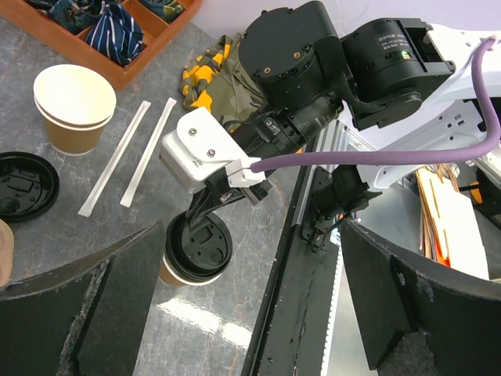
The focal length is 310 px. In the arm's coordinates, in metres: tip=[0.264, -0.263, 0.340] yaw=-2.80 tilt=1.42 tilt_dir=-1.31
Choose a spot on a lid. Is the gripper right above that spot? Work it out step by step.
Lid: pixel (28, 178)
Spot straight below the gripper: (134, 314)
Offset right in the picture ≈ -0.165 m
Offset up in the picture ≈ 0.151 m
Picture right, in the arm's axes = (cos(yaw), sin(yaw)) = (cos(-2.80), sin(-2.80)) = (-0.942, -0.335)
Picture up, in the arm's axes = (-sin(yaw), cos(yaw)) = (0.335, -0.942)
Move = offset right × picture right + offset up × picture up = -0.165 × (-0.942, -0.335) + 0.151 × (0.335, -0.942) = (0.206, -0.087) m
Goal = tip + move = (0.264, -0.263) + (0.206, -0.087) = (0.470, -0.350) m
Length of the move = √(0.206² + (-0.087)²) = 0.224 m
Lined up (within 0.02 m)? 0.224 ≥ 0.02, so no
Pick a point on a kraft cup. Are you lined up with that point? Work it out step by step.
Kraft cup: pixel (73, 141)
Spot straight below the gripper: (134, 314)
Offset right in the picture ≈ -0.125 m
Offset up in the picture ≈ 0.197 m
Picture right, in the arm's axes = (cos(yaw), sin(yaw)) = (cos(-2.80), sin(-2.80)) = (-0.942, -0.335)
Picture up, in the arm's axes = (-sin(yaw), cos(yaw)) = (0.335, -0.942)
Move = offset right × picture right + offset up × picture up = -0.125 × (-0.942, -0.335) + 0.197 × (0.335, -0.942) = (0.184, -0.144) m
Goal = tip + move = (0.264, -0.263) + (0.184, -0.144) = (0.448, -0.407) m
Length of the move = √(0.184² + (-0.144)²) = 0.234 m
Lined up (within 0.02 m)? 0.234 ≥ 0.02, so no
